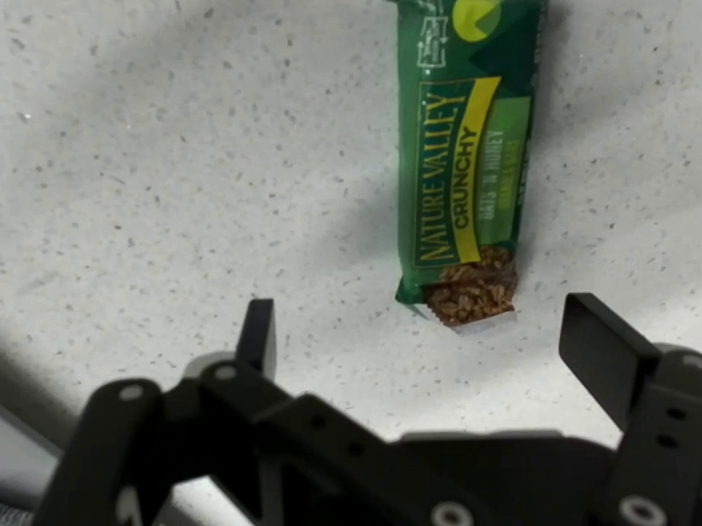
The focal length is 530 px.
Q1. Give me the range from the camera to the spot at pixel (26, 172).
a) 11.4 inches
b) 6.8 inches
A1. b)

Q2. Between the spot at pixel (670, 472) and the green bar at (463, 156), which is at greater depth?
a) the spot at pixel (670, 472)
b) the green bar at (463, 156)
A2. b)

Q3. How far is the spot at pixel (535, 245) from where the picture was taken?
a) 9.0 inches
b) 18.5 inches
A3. a)

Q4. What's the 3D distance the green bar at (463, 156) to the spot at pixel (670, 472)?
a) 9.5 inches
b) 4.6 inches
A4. b)

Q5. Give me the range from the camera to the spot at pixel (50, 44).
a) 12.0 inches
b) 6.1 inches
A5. b)

